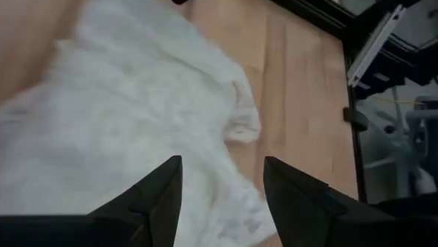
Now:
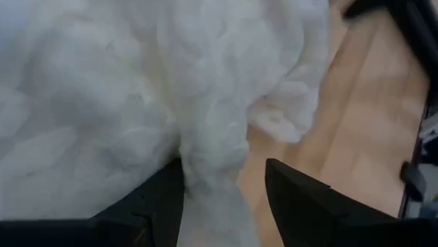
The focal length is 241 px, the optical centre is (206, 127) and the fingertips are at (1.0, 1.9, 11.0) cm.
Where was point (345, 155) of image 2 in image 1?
[298, 124]
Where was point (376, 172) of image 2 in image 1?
[325, 125]
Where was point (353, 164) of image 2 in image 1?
[306, 127]
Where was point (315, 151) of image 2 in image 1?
[276, 132]
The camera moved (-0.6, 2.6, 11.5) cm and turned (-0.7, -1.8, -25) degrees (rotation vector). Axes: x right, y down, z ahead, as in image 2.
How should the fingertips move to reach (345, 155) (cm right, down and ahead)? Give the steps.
Match in image 1: (298, 124)
Lens distortion: small
Without the rotation = (298, 124) rotated by (0.7, 1.8, 25) degrees = (300, 162)
Disparity in x = 300 − 345 = -45 px
Pixels from centre = 300 − 206 = 94 px
Depth = (focal length × move right − pixels from centre × move ahead) ÷ disparity = (241 × (-0.6) − 94 × 11.5) ÷ (-45) = (-144.6 − 1081) ÷ (-45) = -1225.6 ÷ (-45) = 27.2 cm
Right of the camera = (x − centre x) × depth ÷ focal length = (345 − 206) × 27.2 ÷ 241 = 15.7 cm
Down from the camera = (y − centre y) × depth ÷ focal length = (155 − 127) × 27.2 ÷ 241 = 3.2 cm
From the fingertips = (right, down, depth) − fingertips = (15.7, 3.2, 27.2) − (1.0, 1.9, 11.0) = (14.7, 1.3, 16.2) cm
Would the fingertips close on that exact spot? no
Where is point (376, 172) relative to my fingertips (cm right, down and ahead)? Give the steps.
Match in image 1: (325, 125)
Lens distortion: small
Without the rotation = (325, 125) rotated by (0.7, 1.8, 25) degrees = (324, 175)
Disparity in x = 324 − 376 = -52 px
Pixels from centre = 324 − 206 = 118 px
Depth = (focal length × move right − pixels from centre × move ahead) ÷ disparity = (241 × (-0.6) − 118 × 11.5) ÷ (-52) = (-144.6 − 1357) ÷ (-52) = -1501.6 ÷ (-52) = 28.9 cm
Right of the camera ≈ 20.7 cm
Down from the camera ≈ 5.4 cm
From the fingertips = (right, down, depth) − fingertips = (20.7, 5.4, 28.9) − (1.0, 1.9, 11.0) = (19.7, 3.5, 17.9) cm
Would the fingertips close on that exact spot? no
